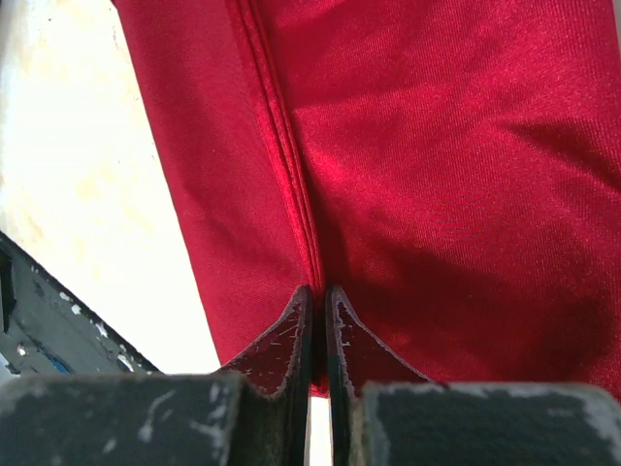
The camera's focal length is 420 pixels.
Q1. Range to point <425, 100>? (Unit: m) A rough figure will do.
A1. 0.12 m

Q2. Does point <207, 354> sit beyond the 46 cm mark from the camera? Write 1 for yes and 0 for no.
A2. 0

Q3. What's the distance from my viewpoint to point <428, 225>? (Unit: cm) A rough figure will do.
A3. 13 cm

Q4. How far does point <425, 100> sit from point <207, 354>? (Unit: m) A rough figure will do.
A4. 0.16 m

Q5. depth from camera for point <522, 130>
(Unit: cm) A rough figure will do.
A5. 11 cm

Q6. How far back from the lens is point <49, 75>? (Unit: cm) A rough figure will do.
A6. 25 cm

